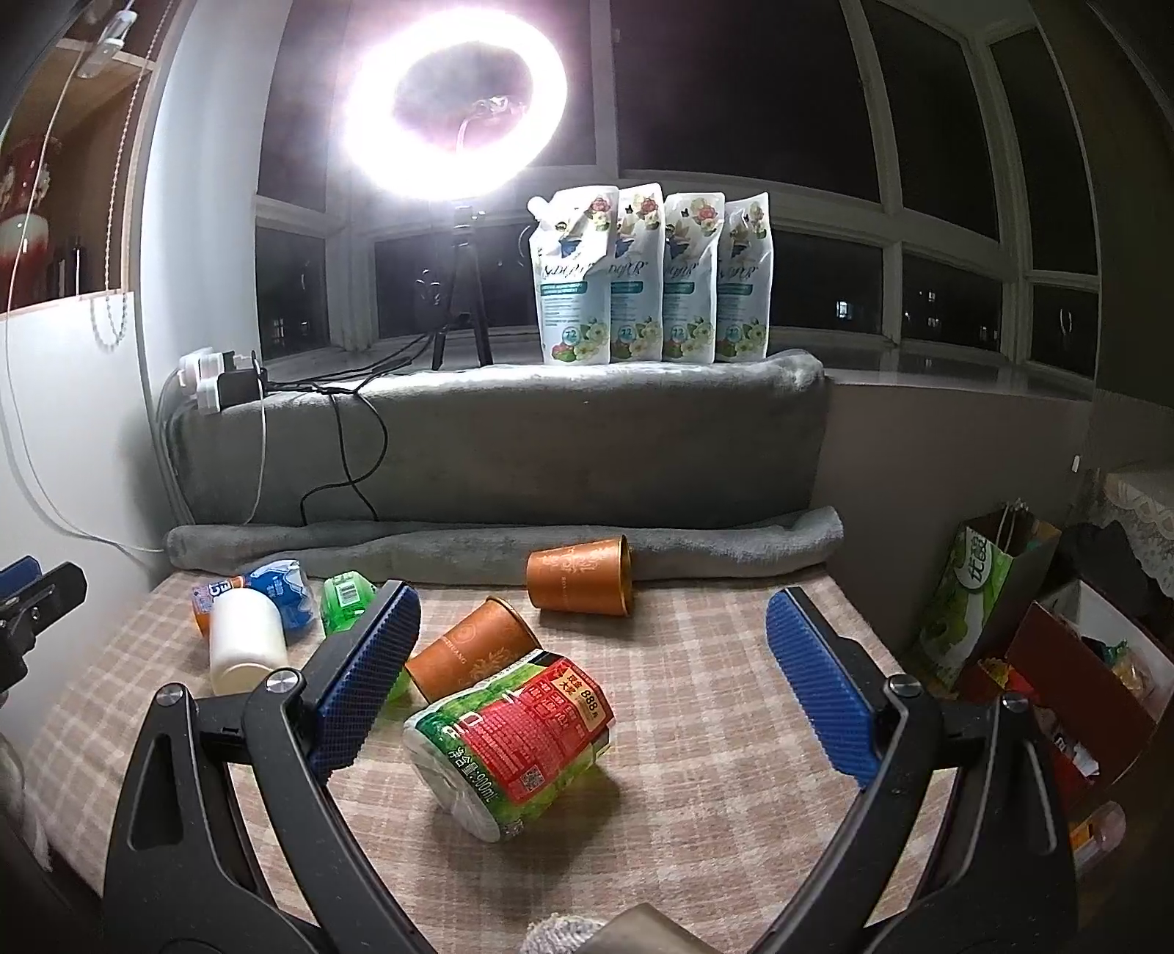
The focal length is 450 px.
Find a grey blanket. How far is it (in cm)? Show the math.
Position in the image: (450, 555)
Opposite edges: (504, 526), (506, 584)
Size in pixels = √((506 − 504)² + (584 − 526)²) = 58 px
Physical size ≈ 5.7 cm
Distance from the camera = focal length × physical size / size in pixels = 450 × 5.7 / 58 = 44.2 cm
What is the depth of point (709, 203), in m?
0.47
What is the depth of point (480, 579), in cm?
42.6
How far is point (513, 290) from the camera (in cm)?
114.4
